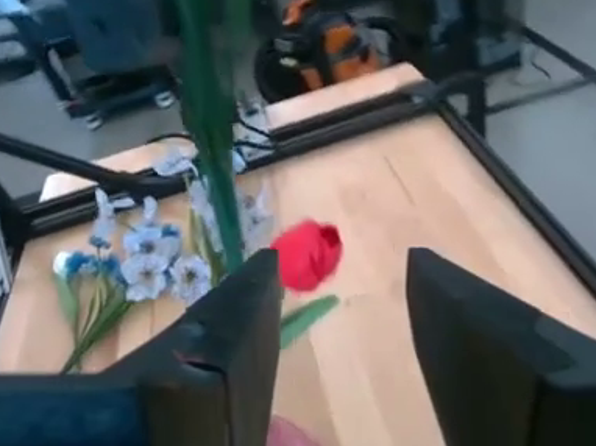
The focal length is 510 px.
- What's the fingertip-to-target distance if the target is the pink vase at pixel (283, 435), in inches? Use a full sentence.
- From the fingertips, the distance to the pink vase at pixel (283, 435) comes to 14 in.
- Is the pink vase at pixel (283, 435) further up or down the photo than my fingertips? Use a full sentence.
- In the photo, the pink vase at pixel (283, 435) appears further down.
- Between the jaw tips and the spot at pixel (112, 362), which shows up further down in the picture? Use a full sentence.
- In the picture, the spot at pixel (112, 362) appears further down.
